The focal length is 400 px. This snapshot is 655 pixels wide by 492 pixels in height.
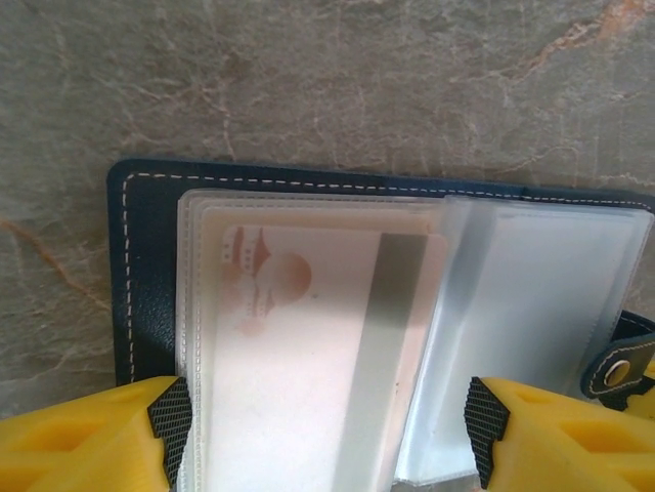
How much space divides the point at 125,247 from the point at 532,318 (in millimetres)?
110

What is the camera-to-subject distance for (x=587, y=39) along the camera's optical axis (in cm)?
10.4

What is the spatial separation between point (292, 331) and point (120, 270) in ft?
0.130

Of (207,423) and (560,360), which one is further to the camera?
(560,360)

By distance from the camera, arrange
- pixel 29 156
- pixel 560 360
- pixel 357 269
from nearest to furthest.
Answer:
pixel 29 156
pixel 357 269
pixel 560 360

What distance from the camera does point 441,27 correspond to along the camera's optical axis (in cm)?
9.0

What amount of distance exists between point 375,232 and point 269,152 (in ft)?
0.097

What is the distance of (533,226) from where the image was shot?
0.106 meters

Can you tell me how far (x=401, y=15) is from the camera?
0.086m

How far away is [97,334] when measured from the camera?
8.9cm

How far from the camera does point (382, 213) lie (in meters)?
0.093

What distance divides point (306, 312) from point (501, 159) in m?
0.067

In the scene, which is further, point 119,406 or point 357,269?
point 357,269

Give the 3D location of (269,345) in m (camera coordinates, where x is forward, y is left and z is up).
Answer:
(0.094, 0.012, -0.023)

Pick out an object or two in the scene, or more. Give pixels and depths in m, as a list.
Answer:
- open card holder (143,256): 0.083 m
- table (307,82): 0.085 m

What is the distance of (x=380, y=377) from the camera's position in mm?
108

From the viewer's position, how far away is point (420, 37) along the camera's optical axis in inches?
3.52

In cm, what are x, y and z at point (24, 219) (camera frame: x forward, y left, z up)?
(7.7, 5.8, 0.5)
